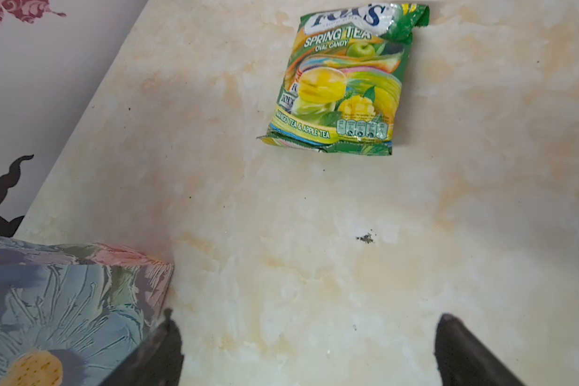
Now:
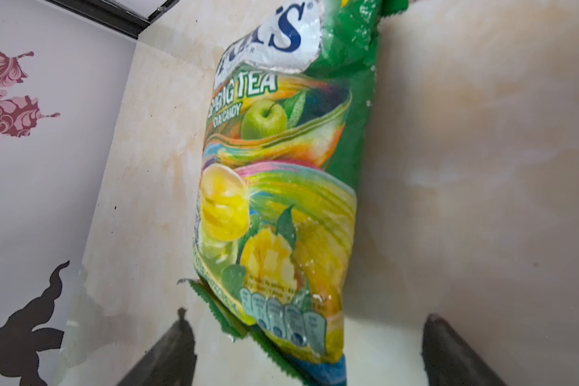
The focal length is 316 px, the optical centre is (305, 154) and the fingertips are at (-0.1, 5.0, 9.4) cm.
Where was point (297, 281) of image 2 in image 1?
[375, 112]
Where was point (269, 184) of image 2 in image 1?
[362, 76]
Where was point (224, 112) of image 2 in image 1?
[329, 43]
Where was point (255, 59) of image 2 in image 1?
[357, 23]
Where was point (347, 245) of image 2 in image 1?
[397, 102]
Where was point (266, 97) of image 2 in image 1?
[364, 40]
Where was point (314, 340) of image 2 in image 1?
[380, 133]
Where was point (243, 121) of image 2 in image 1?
[349, 48]
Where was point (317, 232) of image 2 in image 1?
[387, 96]
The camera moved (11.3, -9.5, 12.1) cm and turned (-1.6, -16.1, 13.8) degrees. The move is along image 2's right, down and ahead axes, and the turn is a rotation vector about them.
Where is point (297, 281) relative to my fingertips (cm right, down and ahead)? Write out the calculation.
In image 1: (375, 112)
Lens distortion: small
Without the rotation = (375, 112) rotated by (1.6, 16.1, -13.8) degrees = (462, 69)
Disparity in y = 69 − 281 = -212 px
Pixels from centre = 69 − 154 = -85 px
Depth = (focal length × move down − pixels from centre × move ahead) / disparity = (316 × (-9.5) − (-85) × 12.1) / (-212) = (-3002 − (-1028.5)) / (-212) = -1973.5 / (-212) = 9.3 cm
Right of the camera ≈ -0.2 cm
Down from the camera ≈ 3.5 cm
Offset = (right, down, depth) − fingertips = (-0.2, 3.5, 9.3) − (-0.1, 5.0, 9.4) = (-0.1, -1.5, -0.1) cm
If I closed now, would that point be between the fingertips? maybe
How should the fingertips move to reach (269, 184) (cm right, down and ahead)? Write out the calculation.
In image 1: (362, 76)
Lens distortion: small
Without the rotation = (362, 76) rotated by (1.6, 16.1, -13.8) degrees = (437, 35)
Disparity in x = 437 − 269 = 168 px
Pixels from centre = 437 − 305 = 132 px
Depth = (focal length × move right − pixels from centre × move ahead) / disparity = (316 × 11.3 − 132 × 12.1) / 168 = (3570.8 − 1597.2) / 168 = 1973.6 / 168 = 11.7 cm
Right of the camera = (x − centre x) × depth / focal length = (269 − 305) × 11.7 / 316 = -1.3 cm
Down from the camera = (y − centre y) × depth / focal length = (184 − 154) × 11.7 / 316 = 1.1 cm
Offset = (right, down, depth) − fingertips = (-1.3, 1.1, 11.7) − (-0.1, 5.0, 9.4) = (-1.2, -3.9, 2.3) cm
If I closed now, would that point be between the fingertips? no
